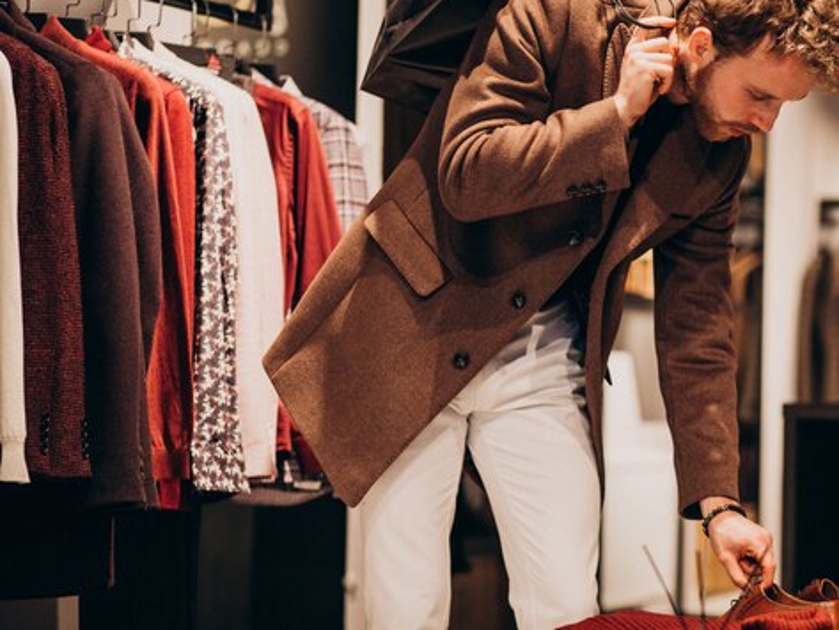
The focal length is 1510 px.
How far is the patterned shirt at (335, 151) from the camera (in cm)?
364.1
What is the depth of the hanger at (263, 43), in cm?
369.7
